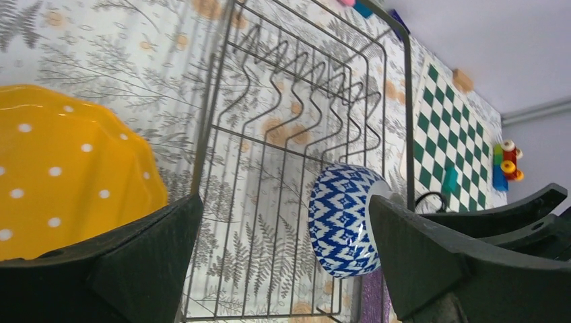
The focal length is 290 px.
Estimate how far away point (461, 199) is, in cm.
63.2
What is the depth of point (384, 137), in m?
0.52
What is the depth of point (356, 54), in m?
0.49
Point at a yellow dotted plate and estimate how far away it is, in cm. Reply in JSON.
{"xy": [82, 185], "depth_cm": 25.0}
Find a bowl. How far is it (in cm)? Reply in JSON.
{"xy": [347, 183], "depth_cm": 26.0}
